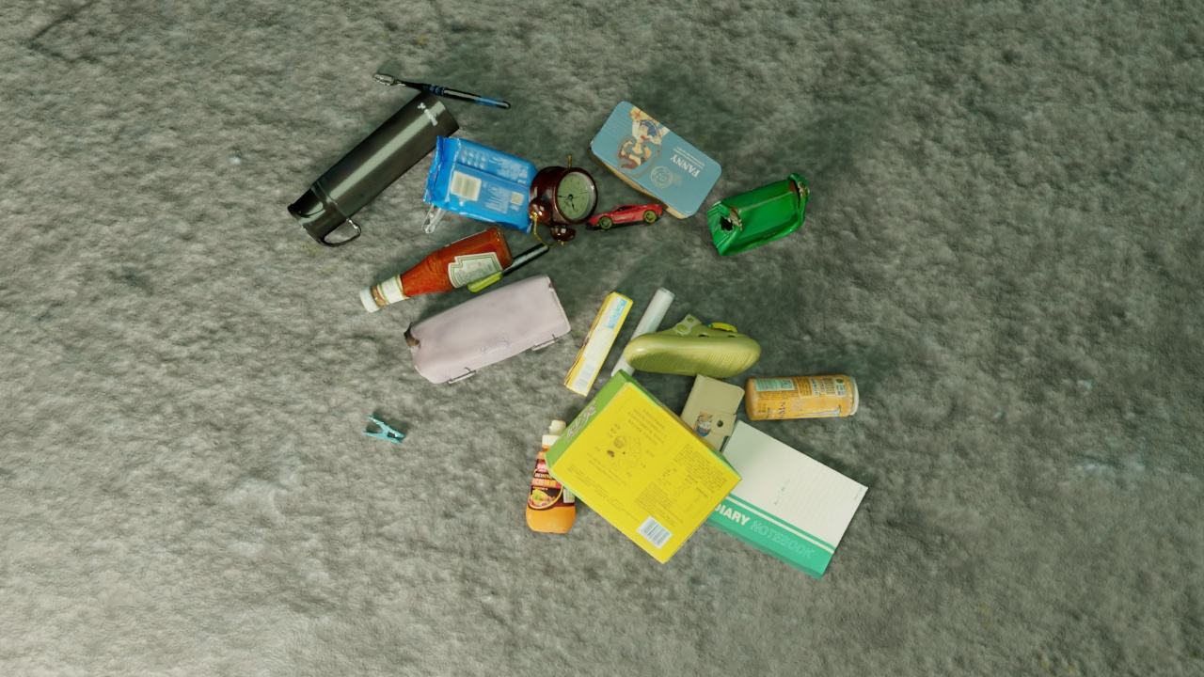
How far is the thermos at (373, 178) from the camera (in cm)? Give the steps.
Edge pixels: (308, 234), (443, 103)
Physical size parallel to the image plane ~ 25.0 cm
Size in pixels = sqrt((443 - 308)**2 + (234 - 103)**2) = 188 px
Focal length ~ 860 px
Depth = focal length * physical size / size in pixels = 860 * 25.0 / 188 = 114.4 cm
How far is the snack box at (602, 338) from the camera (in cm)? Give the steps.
Edge pixels: (621, 294), (573, 392)
Physical size parallel to the image plane ~ 14.6 cm
Size in pixels = sqrt((621 - 573)**2 + (392 - 294)**2) = 109 px
Depth = focal length * physical size / size in pixels = 860 * 14.6 / 109 = 115.2 cm
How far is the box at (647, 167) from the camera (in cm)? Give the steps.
Edge pixels: (602, 126), (706, 198)
Physical size parallel to the image plane ~ 17.2 cm
Size in pixels = sqrt((706 - 602)**2 + (198 - 126)**2) = 126 px
Depth = focal length * physical size / size in pixels = 860 * 17.2 / 126 = 117.4 cm
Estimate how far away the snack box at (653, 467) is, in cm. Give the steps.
Edge pixels: (578, 414), (701, 524)
Physical size parallel to the image plane ~ 21.5 cm
Size in pixels = sqrt((701 - 578)**2 + (524 - 414)**2) = 165 px
Depth = focal length * physical size / size in pixels = 860 * 21.5 / 165 = 112.1 cm
